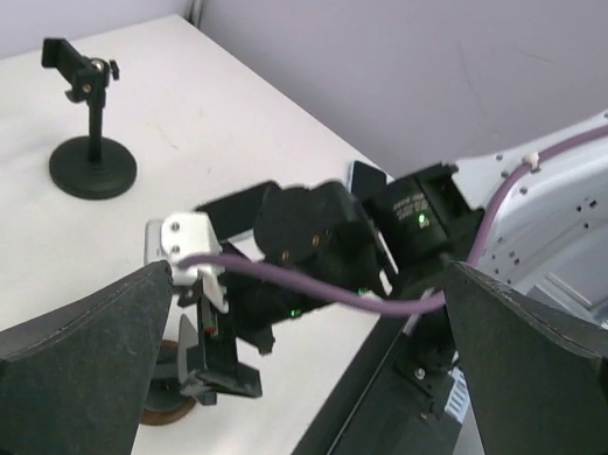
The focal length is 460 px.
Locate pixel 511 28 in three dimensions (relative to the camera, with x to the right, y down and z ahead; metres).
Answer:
(0.320, -0.306, 0.688)

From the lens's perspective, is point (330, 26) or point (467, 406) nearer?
point (467, 406)

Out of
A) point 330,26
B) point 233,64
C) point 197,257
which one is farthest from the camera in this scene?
point 233,64

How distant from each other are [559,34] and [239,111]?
0.531 meters

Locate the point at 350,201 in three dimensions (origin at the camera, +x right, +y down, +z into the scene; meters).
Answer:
(0.030, -0.017, 0.296)

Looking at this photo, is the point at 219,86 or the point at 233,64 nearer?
the point at 219,86

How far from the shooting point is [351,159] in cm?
87.1

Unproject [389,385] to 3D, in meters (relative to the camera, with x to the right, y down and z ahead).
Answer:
(0.112, 0.208, 0.603)

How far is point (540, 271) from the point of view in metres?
0.489

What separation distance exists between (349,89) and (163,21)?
0.402 m

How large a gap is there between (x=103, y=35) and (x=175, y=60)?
13.1cm

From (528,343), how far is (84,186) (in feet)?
2.031

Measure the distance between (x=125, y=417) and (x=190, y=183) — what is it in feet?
1.974

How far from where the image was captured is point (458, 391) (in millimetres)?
637

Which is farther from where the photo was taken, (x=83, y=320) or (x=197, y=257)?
(x=197, y=257)

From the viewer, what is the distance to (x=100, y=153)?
623 mm

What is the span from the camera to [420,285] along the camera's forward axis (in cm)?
33.6

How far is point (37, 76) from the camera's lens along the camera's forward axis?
709 millimetres

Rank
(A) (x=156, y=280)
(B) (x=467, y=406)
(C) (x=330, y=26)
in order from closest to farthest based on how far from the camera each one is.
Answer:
1. (A) (x=156, y=280)
2. (B) (x=467, y=406)
3. (C) (x=330, y=26)

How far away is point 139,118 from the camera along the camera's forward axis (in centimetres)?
73.4

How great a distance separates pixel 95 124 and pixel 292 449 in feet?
1.510

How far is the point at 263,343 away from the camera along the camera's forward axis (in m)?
0.393

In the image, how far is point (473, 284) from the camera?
0.123 metres
